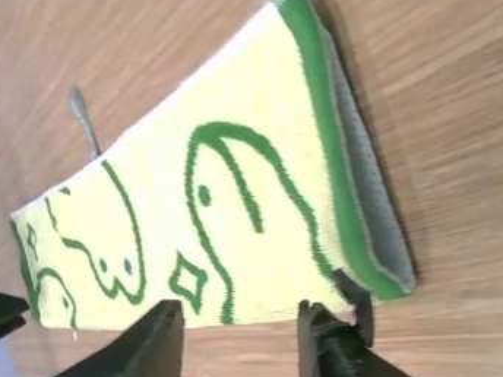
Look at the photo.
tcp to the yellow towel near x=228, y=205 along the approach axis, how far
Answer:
113 mm.
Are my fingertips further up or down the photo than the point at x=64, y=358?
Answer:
Up.
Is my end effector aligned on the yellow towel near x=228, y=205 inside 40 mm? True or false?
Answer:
False.
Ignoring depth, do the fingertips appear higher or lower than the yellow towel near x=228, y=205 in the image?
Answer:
Lower.
